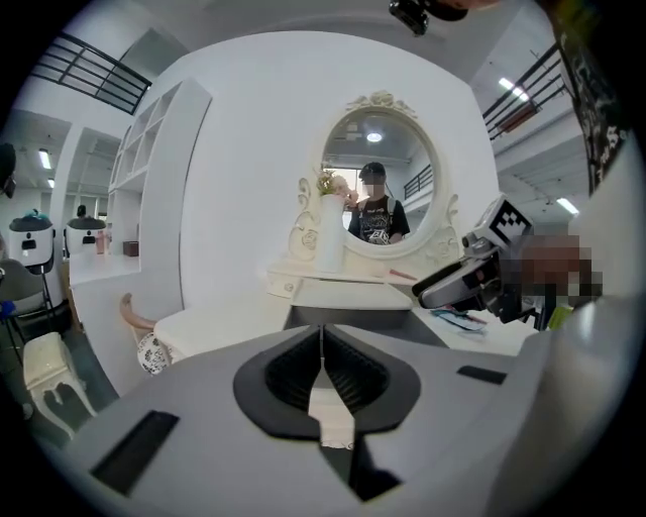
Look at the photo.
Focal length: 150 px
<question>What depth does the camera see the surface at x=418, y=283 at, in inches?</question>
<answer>Somewhere near 9.5in.</answer>
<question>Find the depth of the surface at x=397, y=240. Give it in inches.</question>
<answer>Close to 20.8in.</answer>
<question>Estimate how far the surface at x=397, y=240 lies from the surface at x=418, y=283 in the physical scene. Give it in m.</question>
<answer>Approximately 0.321m.</answer>
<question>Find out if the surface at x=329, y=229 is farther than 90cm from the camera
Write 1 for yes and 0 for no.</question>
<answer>0</answer>
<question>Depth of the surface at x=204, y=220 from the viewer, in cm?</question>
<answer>65.2cm, roughly.</answer>
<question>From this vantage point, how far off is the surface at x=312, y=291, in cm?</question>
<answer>Its depth is about 32.9cm.</answer>
